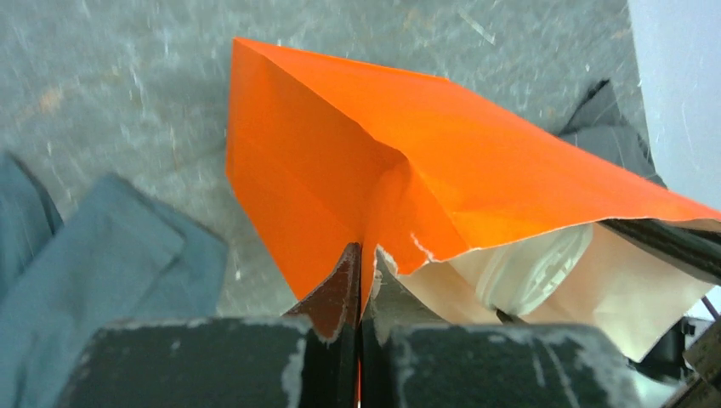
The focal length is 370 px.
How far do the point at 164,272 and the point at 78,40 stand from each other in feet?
0.647

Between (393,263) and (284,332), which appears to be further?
(393,263)

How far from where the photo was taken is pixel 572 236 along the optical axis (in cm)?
22.4

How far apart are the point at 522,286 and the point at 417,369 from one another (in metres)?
0.212

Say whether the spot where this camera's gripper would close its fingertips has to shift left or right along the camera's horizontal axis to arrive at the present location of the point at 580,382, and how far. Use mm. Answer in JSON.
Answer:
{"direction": "right", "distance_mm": 20}

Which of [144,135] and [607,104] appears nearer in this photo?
[144,135]

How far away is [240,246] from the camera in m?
0.340

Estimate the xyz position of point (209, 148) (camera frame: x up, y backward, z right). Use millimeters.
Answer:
(51, -330, -141)

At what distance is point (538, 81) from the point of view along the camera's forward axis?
0.530 metres

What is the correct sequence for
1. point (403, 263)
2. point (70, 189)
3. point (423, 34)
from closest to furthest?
point (403, 263), point (70, 189), point (423, 34)

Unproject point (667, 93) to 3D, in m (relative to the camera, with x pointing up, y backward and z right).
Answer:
(0.198, -0.648, 0.537)

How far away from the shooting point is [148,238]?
11.61 inches

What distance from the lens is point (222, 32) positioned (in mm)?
338

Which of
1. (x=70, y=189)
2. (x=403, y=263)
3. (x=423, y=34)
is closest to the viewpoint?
(x=403, y=263)

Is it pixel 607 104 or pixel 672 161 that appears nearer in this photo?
pixel 607 104

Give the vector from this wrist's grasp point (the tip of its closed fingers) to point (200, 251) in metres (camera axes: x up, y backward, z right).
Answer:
(-0.021, -0.167, -0.142)

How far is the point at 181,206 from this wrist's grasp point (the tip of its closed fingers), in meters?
0.233

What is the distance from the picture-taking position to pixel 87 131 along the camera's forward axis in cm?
29.0

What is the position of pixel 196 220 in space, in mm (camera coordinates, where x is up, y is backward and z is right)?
(-14, -324, -150)

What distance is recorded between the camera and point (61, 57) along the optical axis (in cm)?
28.4

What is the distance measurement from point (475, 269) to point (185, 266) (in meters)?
0.236

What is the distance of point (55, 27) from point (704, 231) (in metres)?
0.432

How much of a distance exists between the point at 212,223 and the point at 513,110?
0.411 metres

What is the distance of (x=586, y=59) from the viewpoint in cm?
58.3

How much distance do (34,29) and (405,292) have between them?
0.357 meters

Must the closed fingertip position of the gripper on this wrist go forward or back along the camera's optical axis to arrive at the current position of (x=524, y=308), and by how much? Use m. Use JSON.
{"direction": "forward", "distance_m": 0.075}

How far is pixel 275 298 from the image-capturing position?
0.352m
